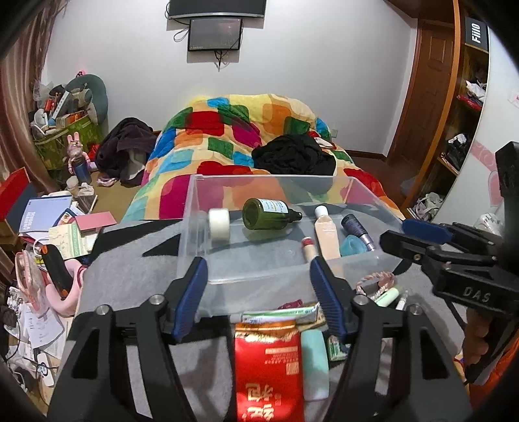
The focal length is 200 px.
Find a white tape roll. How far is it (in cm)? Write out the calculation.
Location: (219, 225)
Endpoints: (208, 226), (230, 225)
Size in pixels = sqrt((230 - 208)^2 + (226 - 225)^2) = 22 px
Real size: about 2.6 cm
Distance from the camera = focal length * real size / size in pixels = 200 * 2.6 / 22 = 23.6 cm
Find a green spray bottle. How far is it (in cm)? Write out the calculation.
Location: (269, 214)
Endpoints: (271, 200), (271, 230)
Size in pixels = 230 - 200 = 30 px
Real size: about 4.1 cm
Distance from the camera = focal length * real size / size in pixels = 200 * 4.1 / 30 = 27.3 cm
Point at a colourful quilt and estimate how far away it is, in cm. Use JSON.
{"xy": [234, 130], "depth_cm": 75.8}
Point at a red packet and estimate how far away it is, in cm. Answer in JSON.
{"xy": [268, 367], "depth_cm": 12.0}
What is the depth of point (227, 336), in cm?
15.8
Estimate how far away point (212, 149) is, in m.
0.65
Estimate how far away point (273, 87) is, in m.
1.49
